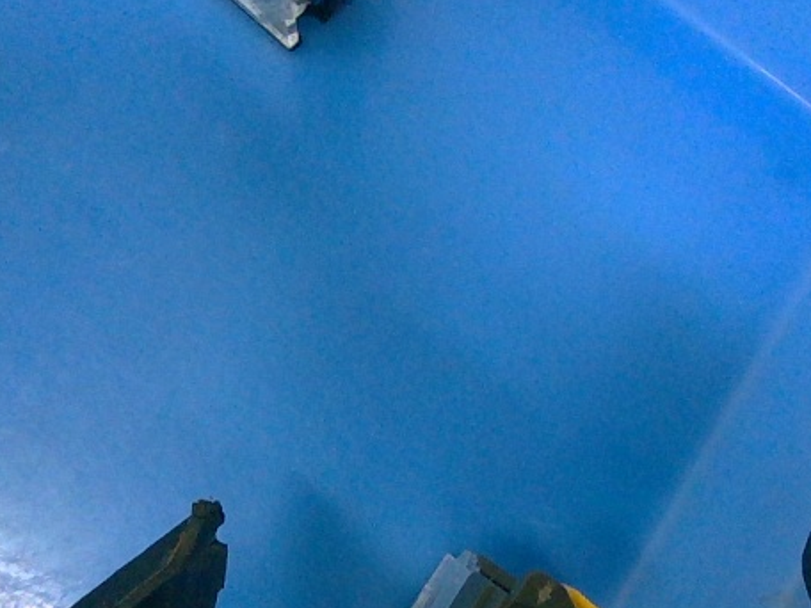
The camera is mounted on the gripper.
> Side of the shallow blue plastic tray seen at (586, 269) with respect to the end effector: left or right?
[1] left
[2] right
2
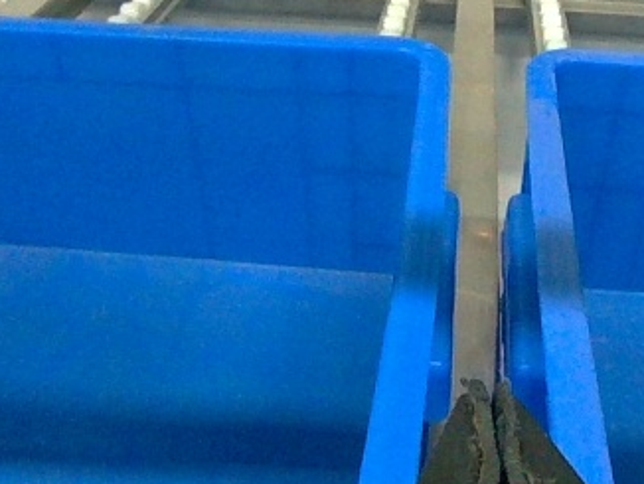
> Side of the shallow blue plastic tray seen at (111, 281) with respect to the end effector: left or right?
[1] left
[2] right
1
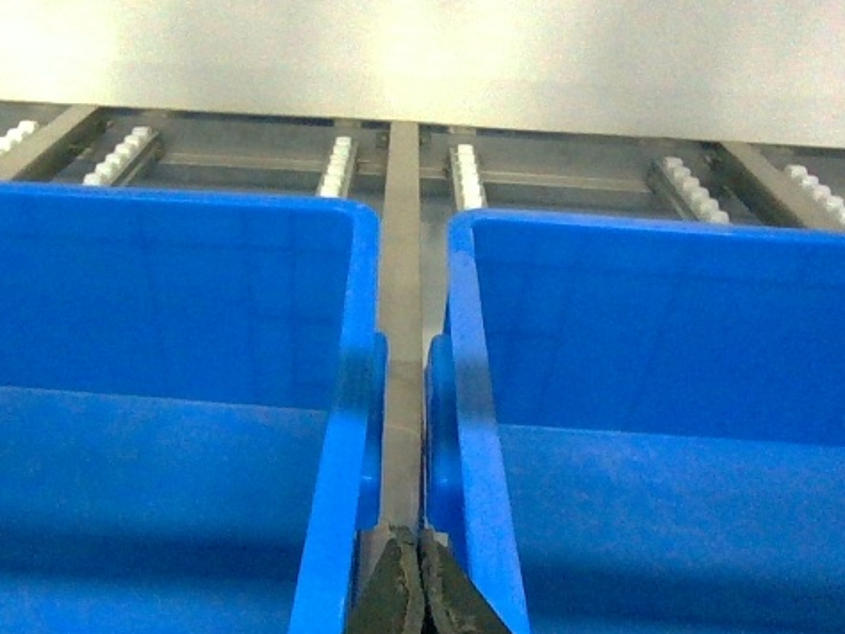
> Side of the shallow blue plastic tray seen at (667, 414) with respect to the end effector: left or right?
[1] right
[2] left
1
